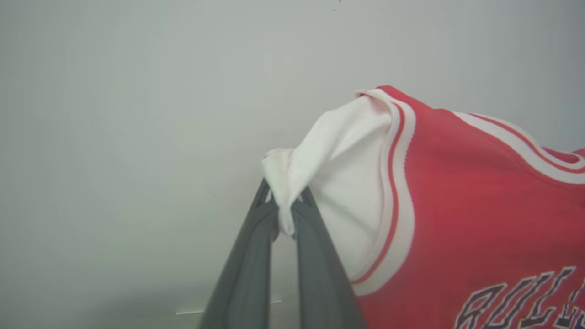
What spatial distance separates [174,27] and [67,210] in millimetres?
409

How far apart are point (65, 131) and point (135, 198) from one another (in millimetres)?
162

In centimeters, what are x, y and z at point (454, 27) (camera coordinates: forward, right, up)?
(34.5, 26.5, 21.1)

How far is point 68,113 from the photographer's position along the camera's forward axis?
14.00 inches

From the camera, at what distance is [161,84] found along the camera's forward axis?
350mm

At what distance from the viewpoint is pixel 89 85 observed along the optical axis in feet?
1.125

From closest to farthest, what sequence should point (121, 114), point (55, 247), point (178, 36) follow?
point (178, 36) < point (121, 114) < point (55, 247)

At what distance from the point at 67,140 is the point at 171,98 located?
20.6 centimetres

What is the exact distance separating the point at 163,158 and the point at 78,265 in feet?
1.129

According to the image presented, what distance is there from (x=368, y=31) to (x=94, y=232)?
2.073 ft

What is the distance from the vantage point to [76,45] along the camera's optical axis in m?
0.320

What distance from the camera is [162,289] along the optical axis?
0.503 meters

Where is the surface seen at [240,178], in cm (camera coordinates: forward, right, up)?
(42.0, -9.4, -3.9)

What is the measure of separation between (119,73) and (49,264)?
18.67 inches

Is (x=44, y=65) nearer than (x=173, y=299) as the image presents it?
Yes

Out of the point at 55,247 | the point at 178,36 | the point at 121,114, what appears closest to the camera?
the point at 178,36

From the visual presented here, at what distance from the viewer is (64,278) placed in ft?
1.546

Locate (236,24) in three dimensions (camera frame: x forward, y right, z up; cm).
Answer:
(32.4, -7.9, 19.6)

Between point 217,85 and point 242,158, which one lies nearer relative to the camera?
point 217,85

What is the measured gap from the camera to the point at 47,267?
0.467 m

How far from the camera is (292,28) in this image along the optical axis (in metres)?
0.334

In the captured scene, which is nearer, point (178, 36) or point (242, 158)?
point (178, 36)

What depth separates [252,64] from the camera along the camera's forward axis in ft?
1.139
